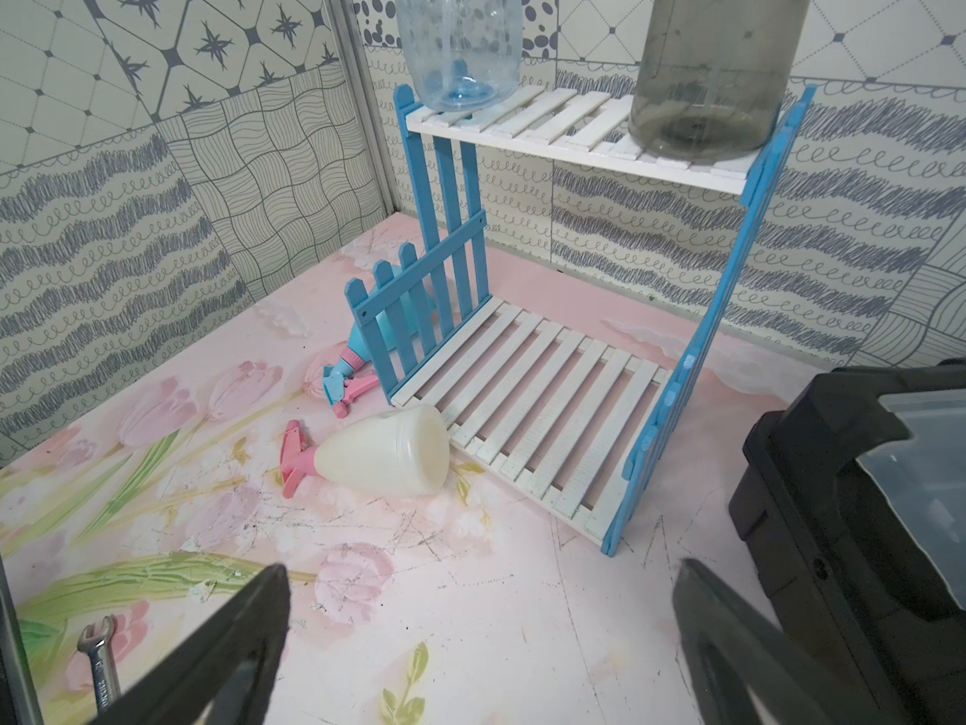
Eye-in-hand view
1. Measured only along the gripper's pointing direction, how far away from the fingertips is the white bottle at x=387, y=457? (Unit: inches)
Roughly 9.0 inches.
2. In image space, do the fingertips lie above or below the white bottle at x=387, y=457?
Below.
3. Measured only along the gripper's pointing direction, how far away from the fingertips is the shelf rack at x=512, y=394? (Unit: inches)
Roughly 13.7 inches.
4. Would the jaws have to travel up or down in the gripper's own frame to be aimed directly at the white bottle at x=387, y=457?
Down.
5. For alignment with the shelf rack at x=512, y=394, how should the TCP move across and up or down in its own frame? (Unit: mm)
38 millimeters right and 166 millimeters down.
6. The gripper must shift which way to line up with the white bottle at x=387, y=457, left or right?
Left.
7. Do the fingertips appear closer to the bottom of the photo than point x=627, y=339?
Yes.
